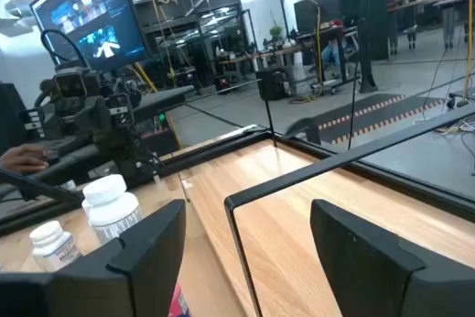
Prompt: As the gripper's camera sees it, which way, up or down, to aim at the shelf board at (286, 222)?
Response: Go down.

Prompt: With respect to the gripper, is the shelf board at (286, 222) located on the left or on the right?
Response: Going by the photo, right.

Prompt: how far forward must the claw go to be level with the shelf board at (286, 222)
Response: Close to 21.4 cm.

